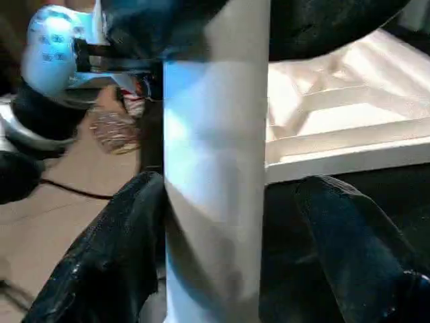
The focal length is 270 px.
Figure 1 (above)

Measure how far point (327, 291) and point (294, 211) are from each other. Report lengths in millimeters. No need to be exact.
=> 101
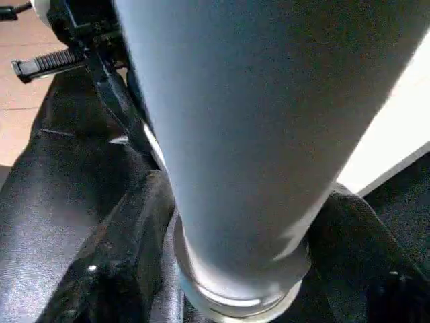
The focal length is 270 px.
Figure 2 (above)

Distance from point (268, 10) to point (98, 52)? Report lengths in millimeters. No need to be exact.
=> 184
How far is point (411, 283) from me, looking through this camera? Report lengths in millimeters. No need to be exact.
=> 56
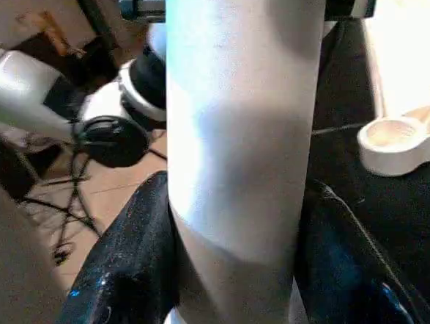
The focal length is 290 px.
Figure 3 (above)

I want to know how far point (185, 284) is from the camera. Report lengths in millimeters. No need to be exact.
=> 86
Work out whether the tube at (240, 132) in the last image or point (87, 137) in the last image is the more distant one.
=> point (87, 137) in the last image
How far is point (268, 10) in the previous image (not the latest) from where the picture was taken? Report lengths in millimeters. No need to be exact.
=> 30
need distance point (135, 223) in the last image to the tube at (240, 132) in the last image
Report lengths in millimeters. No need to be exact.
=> 34
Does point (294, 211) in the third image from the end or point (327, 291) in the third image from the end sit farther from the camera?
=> point (294, 211) in the third image from the end
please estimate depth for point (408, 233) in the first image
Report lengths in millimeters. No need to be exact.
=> 282
